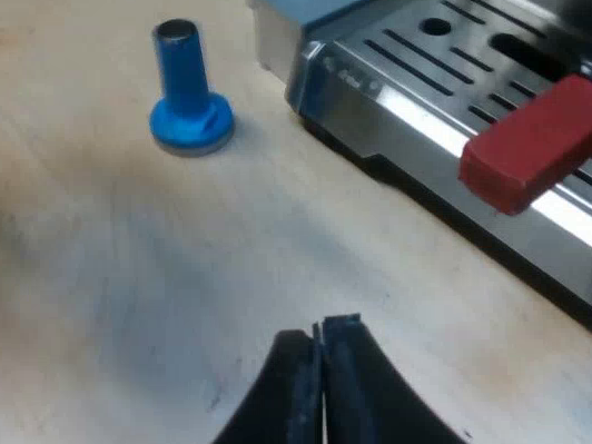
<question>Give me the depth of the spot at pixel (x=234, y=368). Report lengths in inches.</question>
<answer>Around 12.3 in.</answer>
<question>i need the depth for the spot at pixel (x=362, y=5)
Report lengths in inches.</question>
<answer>Its depth is about 16.8 in.</answer>
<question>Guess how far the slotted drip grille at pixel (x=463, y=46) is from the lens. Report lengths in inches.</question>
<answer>Estimated at 15.0 in.</answer>
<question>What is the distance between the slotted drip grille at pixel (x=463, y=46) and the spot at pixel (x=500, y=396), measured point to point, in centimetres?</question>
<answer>The distance is about 19.4 cm.</answer>
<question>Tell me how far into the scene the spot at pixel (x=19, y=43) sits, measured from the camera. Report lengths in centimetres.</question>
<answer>Close to 49.2 cm.</answer>
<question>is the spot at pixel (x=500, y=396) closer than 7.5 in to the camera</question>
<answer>nope</answer>
